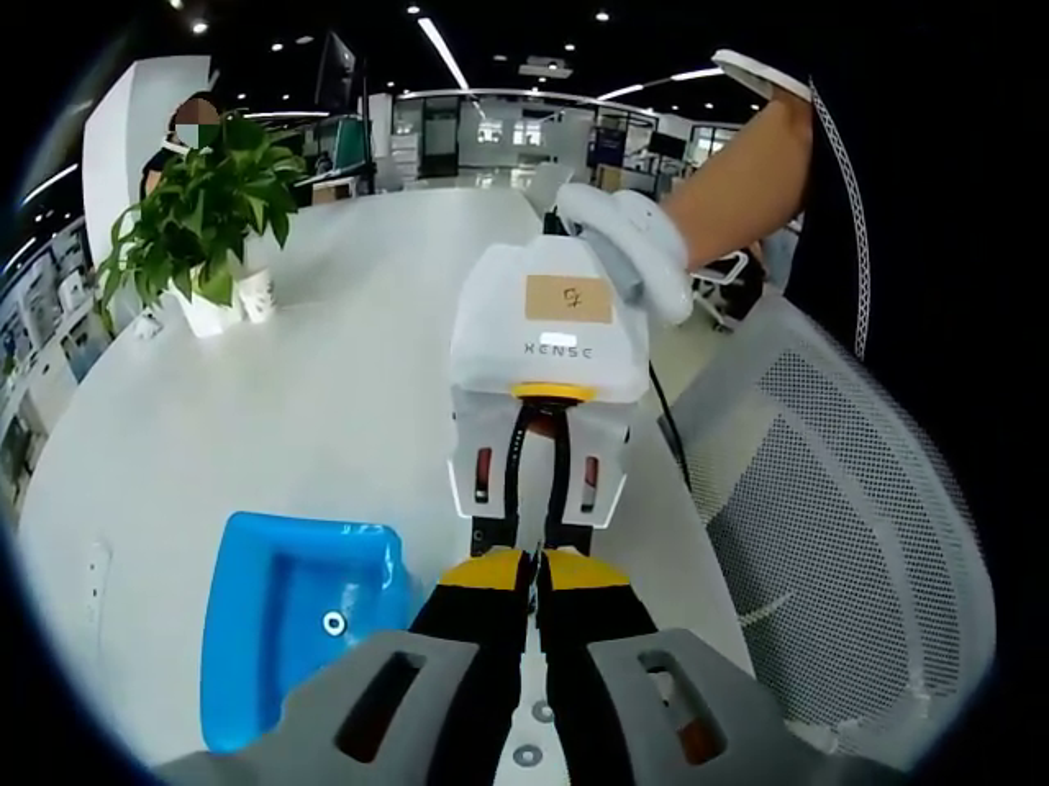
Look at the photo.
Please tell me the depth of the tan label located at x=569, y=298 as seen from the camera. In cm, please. About 10.0 centimeters
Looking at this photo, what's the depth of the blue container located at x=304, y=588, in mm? About 165 millimeters
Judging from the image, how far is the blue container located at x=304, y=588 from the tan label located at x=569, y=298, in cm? About 23.4 centimeters
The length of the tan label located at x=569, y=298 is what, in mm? About 25 millimeters
